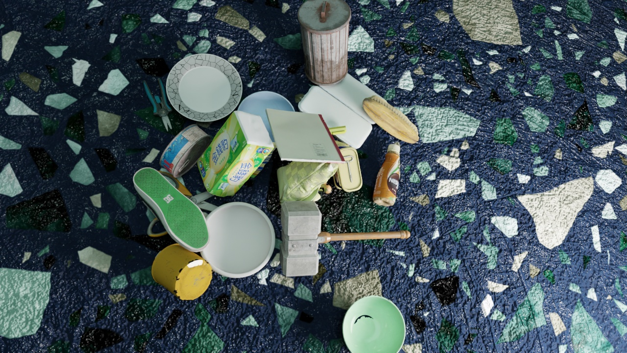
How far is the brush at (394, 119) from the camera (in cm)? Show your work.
Opposite edges: (364, 99), (418, 140)
Physical span across the line of sight ≈ 18.6 cm
Span in pixels = √((418 − 364)² + (140 − 99)²) = 68 px
Focal length ≈ 450 px
Depth = focal length × physical span / span in pixels = 450 × 18.6 / 68 = 123.1 cm
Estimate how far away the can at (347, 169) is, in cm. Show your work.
Opposite edges: (350, 146), (346, 192)
Physical span across the line of sight ≈ 11.6 cm
Span in pixels = √((350 − 346)² + (192 − 146)²) = 46 px
Depth = focal length × physical span / span in pixels = 450 × 11.6 / 46 = 113.5 cm
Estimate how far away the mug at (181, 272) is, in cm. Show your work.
Opposite edges: (157, 254), (206, 289)
Physical span across the line of sight ≈ 13.5 cm
Span in pixels = √((206 − 157)² + (289 − 254)²) = 60 px
Depth = focal length × physical span / span in pixels = 450 × 13.5 / 60 = 101.2 cm
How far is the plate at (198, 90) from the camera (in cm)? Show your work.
Opposite edges: (165, 87), (242, 87)
Physical span across the line of sight ≈ 19.7 cm
Span in pixels = 242 − 165 = 77 px
Depth = focal length × physical span / span in pixels = 450 × 19.7 / 77 = 115.1 cm
